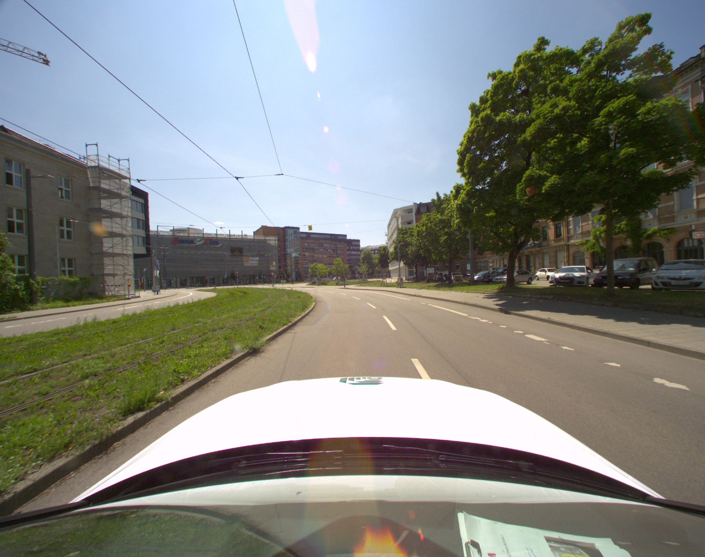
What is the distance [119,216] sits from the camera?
26521 millimetres

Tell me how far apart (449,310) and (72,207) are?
108 feet

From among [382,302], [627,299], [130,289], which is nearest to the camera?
[627,299]

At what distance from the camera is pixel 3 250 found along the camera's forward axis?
54.1 feet

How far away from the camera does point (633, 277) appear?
13522mm

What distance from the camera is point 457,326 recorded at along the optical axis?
324 inches

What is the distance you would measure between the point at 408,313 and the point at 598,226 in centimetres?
2873

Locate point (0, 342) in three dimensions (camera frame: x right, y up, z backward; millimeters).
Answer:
(-9266, -1678, -6839)

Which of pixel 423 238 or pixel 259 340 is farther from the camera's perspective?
pixel 423 238

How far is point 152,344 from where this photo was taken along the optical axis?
18.2ft

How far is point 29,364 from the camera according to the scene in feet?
14.6

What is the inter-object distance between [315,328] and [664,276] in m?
14.8

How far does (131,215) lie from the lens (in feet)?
90.6

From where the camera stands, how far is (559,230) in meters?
34.6

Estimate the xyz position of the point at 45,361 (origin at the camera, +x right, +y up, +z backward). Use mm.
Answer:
(-5509, -1465, -4652)

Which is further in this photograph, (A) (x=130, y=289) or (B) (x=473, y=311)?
(A) (x=130, y=289)

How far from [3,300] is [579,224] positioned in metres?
49.5

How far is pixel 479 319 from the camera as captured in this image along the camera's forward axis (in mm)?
9351

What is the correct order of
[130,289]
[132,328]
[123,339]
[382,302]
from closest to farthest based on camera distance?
[123,339] → [132,328] → [382,302] → [130,289]

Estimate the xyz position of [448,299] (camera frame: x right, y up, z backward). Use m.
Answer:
(5.82, -1.42, -16.85)

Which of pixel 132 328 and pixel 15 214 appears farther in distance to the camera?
pixel 15 214

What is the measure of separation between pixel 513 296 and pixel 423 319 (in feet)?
26.9

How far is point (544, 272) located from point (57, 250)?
46.9 meters
